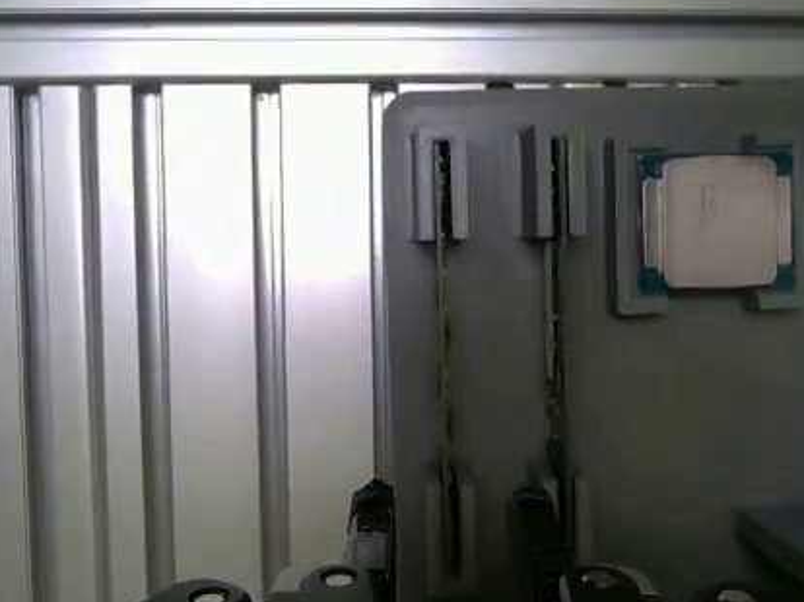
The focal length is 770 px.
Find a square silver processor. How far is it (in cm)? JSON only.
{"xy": [719, 220], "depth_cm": 24.1}
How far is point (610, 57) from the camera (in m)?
0.259
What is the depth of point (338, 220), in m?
0.258
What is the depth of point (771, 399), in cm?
25.8
